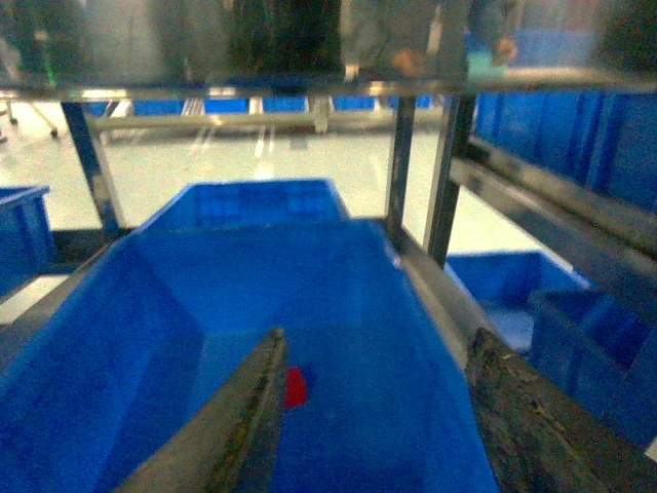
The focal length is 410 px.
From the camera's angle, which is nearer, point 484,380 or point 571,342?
point 484,380

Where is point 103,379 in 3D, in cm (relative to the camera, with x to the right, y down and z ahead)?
(-23.4, 12.4, 41.8)

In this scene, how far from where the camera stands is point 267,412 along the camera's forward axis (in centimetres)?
7.4

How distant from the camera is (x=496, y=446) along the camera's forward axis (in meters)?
0.081

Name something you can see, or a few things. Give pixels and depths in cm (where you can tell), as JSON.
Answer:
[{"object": "red block", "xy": [295, 386]}, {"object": "blue box", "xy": [124, 329], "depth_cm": 47.2}]

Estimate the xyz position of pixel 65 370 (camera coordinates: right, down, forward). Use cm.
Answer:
(-23.2, 9.8, 35.6)

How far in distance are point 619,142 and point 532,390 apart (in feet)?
1.844

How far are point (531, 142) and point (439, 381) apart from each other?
0.608 m

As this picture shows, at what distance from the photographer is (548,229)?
580mm

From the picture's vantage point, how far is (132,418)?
1.501 ft

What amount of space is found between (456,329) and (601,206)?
249 mm

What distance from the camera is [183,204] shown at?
834 millimetres

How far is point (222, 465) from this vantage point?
0.207 feet

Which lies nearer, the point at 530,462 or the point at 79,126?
the point at 530,462

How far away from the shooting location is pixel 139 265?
0.524 meters

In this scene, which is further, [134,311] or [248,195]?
[248,195]

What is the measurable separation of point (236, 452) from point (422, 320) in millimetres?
298

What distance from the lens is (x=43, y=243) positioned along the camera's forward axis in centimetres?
92.7
